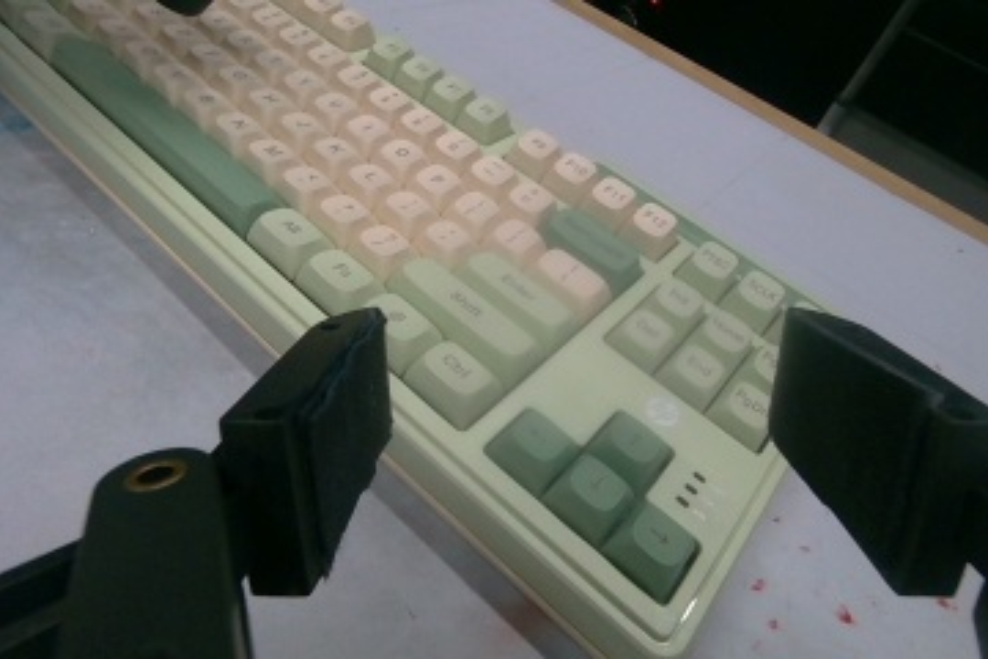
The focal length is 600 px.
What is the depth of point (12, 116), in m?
0.22
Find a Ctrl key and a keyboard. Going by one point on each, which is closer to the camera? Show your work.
Ctrl key: pixel (451, 380), depth: about 15.8 cm
Keyboard: pixel (336, 177), depth: about 20.8 cm
Comparison: 15.8 < 20.8
Closer: Ctrl key
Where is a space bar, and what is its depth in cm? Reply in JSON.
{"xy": [218, 179], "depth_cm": 18.8}
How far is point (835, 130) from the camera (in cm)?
151.2
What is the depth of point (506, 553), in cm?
14.7
